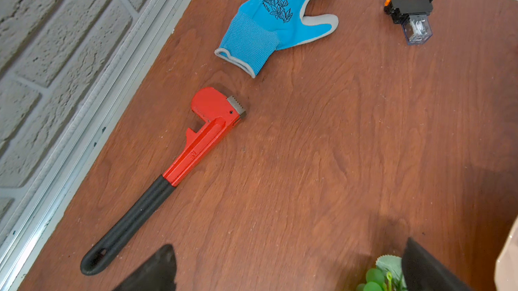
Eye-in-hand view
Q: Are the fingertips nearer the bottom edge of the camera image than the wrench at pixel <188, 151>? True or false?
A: true
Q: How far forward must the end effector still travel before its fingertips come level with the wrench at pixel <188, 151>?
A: about 16.1 cm
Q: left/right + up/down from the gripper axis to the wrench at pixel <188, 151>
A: 12.0 cm to the left, then 6.4 cm down
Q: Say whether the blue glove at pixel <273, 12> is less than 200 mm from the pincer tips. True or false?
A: false
